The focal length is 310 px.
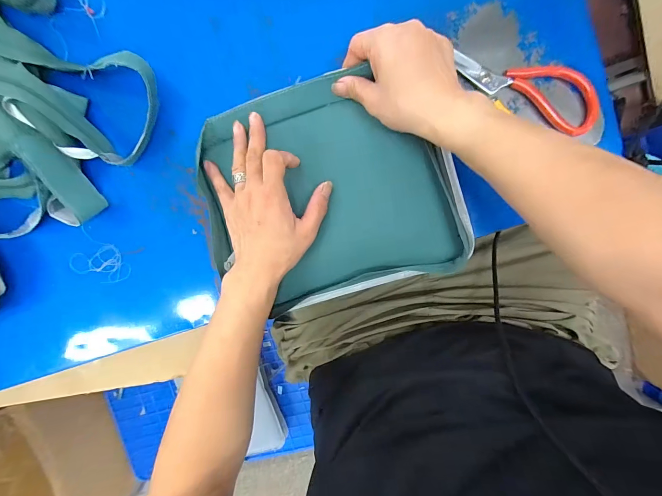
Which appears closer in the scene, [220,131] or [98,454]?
[220,131]

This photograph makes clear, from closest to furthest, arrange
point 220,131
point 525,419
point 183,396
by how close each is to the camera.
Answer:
point 525,419, point 183,396, point 220,131

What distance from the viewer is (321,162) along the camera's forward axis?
362mm

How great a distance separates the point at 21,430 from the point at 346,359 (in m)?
0.748

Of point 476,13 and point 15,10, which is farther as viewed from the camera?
point 15,10

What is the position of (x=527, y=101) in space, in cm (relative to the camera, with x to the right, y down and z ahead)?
(21.4, -16.1, 33.5)

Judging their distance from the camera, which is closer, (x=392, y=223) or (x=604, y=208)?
(x=604, y=208)

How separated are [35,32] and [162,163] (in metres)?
0.222

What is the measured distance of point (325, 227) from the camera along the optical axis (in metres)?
0.374

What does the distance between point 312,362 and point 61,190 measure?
1.265ft

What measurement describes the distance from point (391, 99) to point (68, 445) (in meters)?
1.055

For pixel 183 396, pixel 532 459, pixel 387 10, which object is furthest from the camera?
pixel 387 10

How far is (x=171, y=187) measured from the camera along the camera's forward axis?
15.53 inches

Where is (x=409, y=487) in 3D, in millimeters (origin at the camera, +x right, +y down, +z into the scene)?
(54, 168, 212)

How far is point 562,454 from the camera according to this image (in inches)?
7.90

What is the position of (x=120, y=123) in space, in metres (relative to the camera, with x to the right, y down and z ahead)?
(-0.283, -0.168, 0.414)

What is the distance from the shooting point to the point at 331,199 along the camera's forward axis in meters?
0.366

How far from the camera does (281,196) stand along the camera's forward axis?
33.3cm

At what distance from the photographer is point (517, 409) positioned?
0.806 feet

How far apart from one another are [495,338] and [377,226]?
17.6 centimetres

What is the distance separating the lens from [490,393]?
0.875 ft

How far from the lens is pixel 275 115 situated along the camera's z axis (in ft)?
1.177

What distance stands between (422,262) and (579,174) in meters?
0.175
